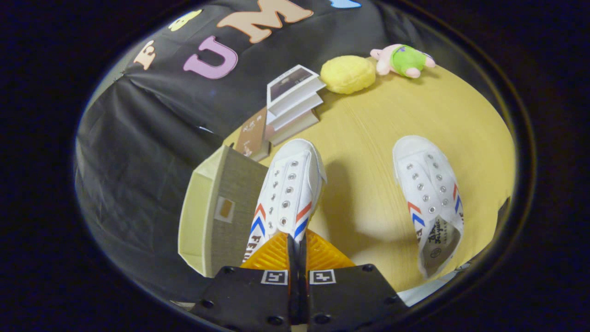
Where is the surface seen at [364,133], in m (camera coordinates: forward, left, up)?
(0.295, -0.142, 0.096)

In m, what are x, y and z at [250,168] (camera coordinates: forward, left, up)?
(0.289, 0.095, 0.007)

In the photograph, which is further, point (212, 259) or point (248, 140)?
point (248, 140)

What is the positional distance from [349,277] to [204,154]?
3.600 feet

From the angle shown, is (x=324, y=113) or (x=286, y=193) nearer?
(x=286, y=193)

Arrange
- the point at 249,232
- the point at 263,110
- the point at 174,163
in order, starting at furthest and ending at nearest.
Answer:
1. the point at 174,163
2. the point at 263,110
3. the point at 249,232

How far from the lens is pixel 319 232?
258mm

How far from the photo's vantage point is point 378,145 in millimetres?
264

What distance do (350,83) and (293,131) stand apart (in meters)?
0.224

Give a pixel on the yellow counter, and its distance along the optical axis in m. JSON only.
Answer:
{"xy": [369, 139], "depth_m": 0.282}

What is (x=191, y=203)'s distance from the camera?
32.2cm

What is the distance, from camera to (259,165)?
31.6cm

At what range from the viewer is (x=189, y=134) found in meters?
0.815

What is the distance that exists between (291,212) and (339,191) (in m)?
0.165

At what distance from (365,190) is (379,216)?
59 millimetres

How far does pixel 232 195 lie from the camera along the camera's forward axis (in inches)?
9.01

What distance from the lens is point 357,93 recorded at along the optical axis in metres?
0.349

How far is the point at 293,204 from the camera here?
0.136 meters
